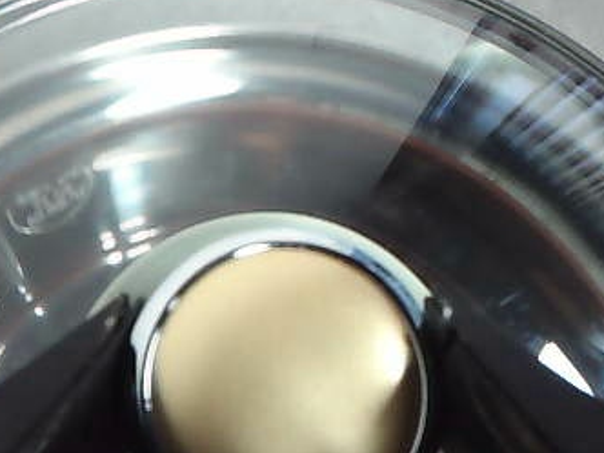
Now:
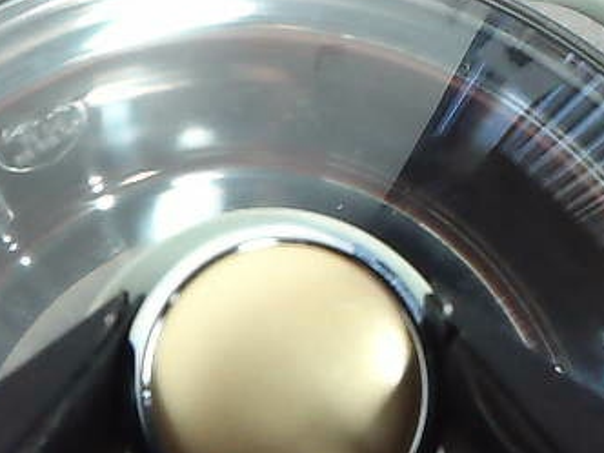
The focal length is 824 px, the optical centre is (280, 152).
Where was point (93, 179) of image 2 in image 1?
[103, 236]
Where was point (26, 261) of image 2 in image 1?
[40, 311]
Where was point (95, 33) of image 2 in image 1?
[102, 98]
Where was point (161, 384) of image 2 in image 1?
moved
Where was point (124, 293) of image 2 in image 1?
on the gripper
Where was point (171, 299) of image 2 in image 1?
moved
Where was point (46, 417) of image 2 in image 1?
on the gripper
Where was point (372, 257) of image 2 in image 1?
moved
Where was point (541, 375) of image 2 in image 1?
on the gripper
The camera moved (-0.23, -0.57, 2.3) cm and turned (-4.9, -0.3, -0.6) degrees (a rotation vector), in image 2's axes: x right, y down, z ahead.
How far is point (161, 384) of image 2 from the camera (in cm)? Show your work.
Same point in image 1: it moved, so can't triangulate
Depth by eye ≈ 12.0 cm
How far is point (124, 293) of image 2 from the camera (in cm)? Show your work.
Same point in image 1: it moves with the camera, so can't triangulate
Depth by eye ≈ 13.0 cm
